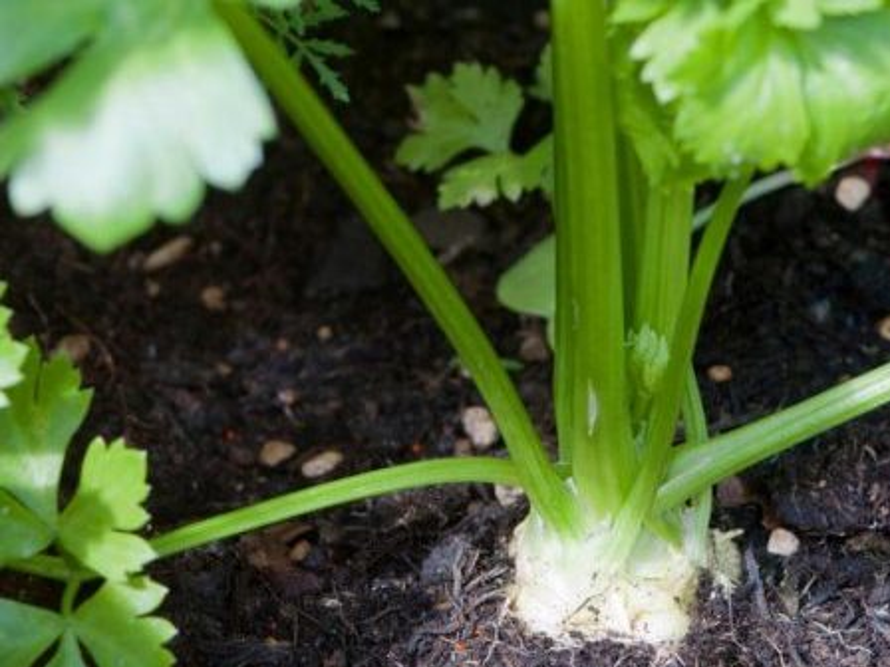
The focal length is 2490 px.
The real-world width of the bright green leaflet near 473,132 is close to 3.7 cm.
